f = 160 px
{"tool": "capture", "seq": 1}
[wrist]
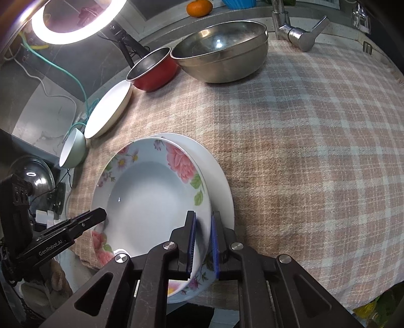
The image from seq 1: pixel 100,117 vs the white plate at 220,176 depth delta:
0.202 m.
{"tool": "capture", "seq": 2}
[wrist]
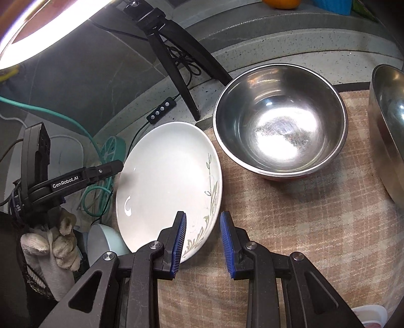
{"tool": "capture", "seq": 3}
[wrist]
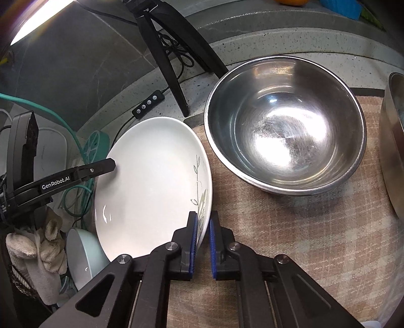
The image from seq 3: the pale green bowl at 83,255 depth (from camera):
0.126 m.
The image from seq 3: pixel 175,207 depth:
0.156 m.
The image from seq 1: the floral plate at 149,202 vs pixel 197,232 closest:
Pixel 197,232.
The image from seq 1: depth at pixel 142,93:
0.295 m.
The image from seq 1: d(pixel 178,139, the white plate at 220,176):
0.065 m.
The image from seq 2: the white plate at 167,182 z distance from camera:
0.205 m.
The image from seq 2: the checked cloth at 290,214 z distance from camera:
0.124 m.
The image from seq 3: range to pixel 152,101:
0.254 m.
